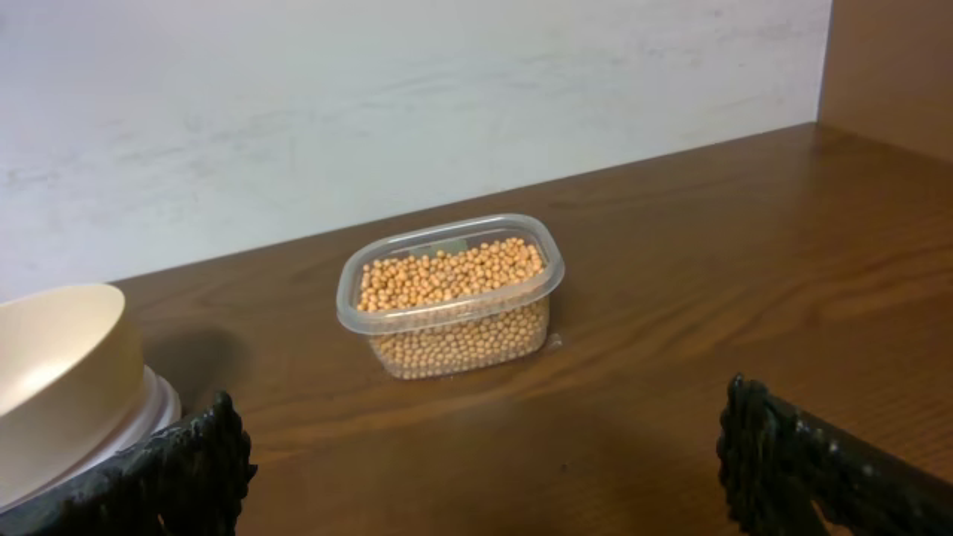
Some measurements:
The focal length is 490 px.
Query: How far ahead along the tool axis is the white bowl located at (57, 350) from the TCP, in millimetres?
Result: 222 mm
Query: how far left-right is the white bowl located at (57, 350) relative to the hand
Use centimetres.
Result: Left by 30.9 cm
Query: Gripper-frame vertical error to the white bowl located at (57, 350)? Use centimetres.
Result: Down by 13.3 cm
